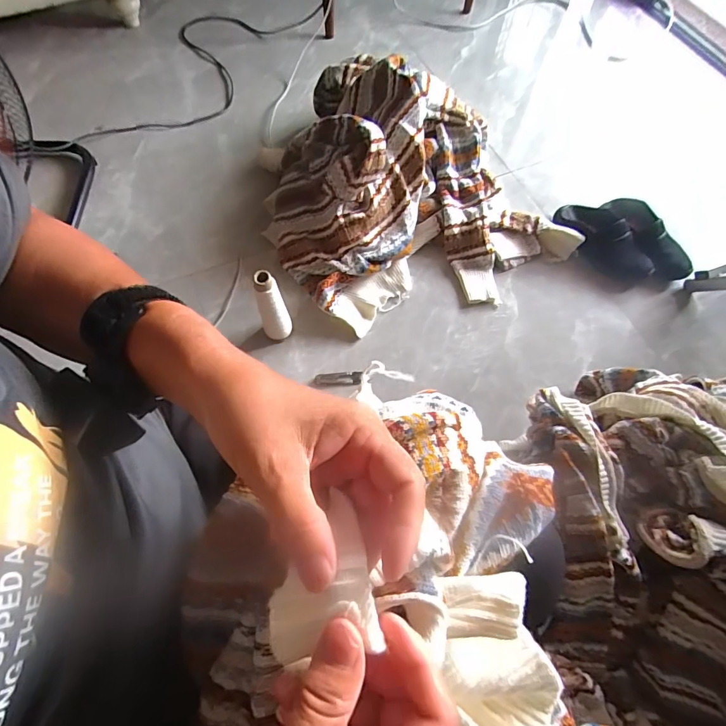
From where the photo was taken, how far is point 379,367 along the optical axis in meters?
0.289

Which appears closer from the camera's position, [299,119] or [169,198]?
[169,198]

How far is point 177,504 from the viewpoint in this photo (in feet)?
0.974

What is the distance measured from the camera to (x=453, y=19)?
1363 mm

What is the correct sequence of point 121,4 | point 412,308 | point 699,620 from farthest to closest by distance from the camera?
point 121,4 → point 412,308 → point 699,620

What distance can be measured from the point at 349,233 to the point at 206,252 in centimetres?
32.2

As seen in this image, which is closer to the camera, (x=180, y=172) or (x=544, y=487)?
(x=544, y=487)

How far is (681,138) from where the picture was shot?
3.858 ft

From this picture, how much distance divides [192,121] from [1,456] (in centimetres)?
108.6

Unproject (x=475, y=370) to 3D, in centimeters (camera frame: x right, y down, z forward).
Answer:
(21.3, 1.5, 79.4)

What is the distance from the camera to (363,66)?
911 millimetres

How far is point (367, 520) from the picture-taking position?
205mm

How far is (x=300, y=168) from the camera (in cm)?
87.6

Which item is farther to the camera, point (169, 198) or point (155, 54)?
point (155, 54)

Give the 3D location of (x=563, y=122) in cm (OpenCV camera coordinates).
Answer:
(59.1, -70.9, 123.3)

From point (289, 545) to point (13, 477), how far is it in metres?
0.125

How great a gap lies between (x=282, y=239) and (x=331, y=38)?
2.463 feet

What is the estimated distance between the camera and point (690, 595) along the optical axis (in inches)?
21.07

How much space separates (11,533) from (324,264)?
0.714 m

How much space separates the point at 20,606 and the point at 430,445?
231mm

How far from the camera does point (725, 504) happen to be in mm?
548

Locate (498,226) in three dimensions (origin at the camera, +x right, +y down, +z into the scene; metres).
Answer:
(0.290, -0.292, 0.893)

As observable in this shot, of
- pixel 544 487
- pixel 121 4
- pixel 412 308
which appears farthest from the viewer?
pixel 121 4
